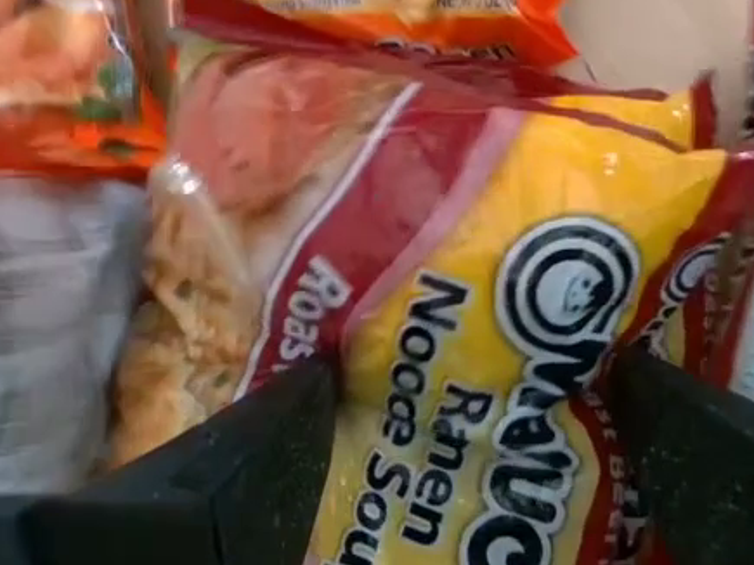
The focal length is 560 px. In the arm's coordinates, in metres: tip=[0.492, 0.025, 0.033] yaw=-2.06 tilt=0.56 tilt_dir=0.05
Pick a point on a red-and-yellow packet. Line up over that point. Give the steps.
Red-and-yellow packet: at (482, 319)
Where the gripper would land: (484, 382)
Gap right in the image ≈ 0.003 m
Gap up in the image ≈ 0.012 m
Image right, in the arm's axes = (cos(yaw), sin(yaw)) = (cos(-2.06), sin(-2.06)) = (-0.470, -0.883)
Image up, in the arm's axes = (-sin(yaw), cos(yaw)) = (0.883, -0.470)
Move = gap right × image right + gap up × image up = 0.003 × (-0.470, -0.883) + 0.012 × (0.883, -0.470) = (0.009, -0.008) m
Goal = tip + move = (0.492, 0.025) + (0.009, -0.008) = (0.501, 0.017) m
Distance to move = √(0.009² + (-0.008)²) = 0.012 m
Already lined up (within 0.02 m)? 0.012 < 0.02, so yes
